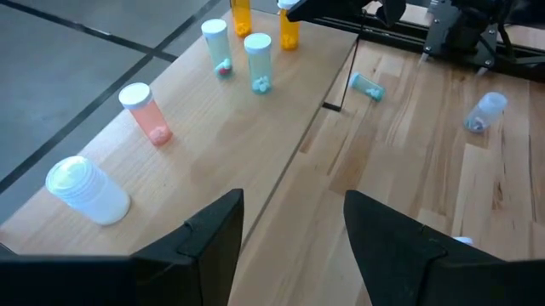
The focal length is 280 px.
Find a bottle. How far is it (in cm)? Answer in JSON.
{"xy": [137, 100], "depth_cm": 23.1}
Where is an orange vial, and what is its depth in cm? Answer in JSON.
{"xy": [241, 13], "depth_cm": 34.9}
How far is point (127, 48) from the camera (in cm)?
205.0
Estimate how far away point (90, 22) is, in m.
2.271
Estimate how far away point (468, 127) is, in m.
0.451
